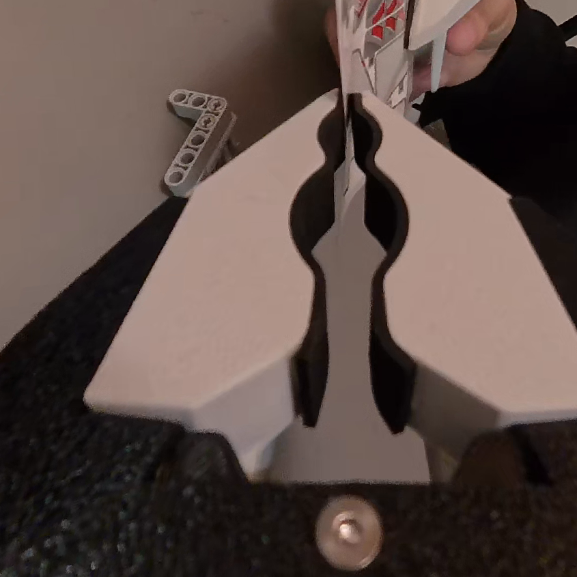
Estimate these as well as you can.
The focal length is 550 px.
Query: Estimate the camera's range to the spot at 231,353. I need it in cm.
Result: 7.6 cm, roughly.
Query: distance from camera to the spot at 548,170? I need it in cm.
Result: It's roughly 32.8 cm from the lens.
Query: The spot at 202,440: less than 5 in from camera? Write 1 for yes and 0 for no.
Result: 1
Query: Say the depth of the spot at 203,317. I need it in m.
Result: Around 0.080 m.
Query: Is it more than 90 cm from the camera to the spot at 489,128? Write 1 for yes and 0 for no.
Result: 0
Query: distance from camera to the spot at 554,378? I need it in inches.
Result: That's 2.7 in.
